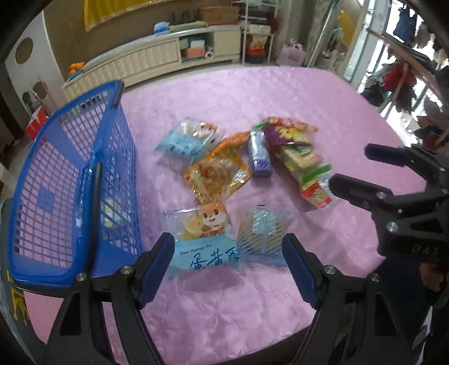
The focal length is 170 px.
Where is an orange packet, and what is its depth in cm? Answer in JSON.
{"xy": [216, 174], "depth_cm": 21.6}
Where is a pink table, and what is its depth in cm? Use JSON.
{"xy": [224, 93], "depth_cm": 33.9}
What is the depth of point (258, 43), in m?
1.152
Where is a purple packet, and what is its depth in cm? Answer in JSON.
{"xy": [259, 154], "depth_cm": 22.9}
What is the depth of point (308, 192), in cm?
20.7
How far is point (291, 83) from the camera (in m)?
0.381
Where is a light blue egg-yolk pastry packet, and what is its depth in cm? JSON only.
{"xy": [205, 247], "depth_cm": 15.1}
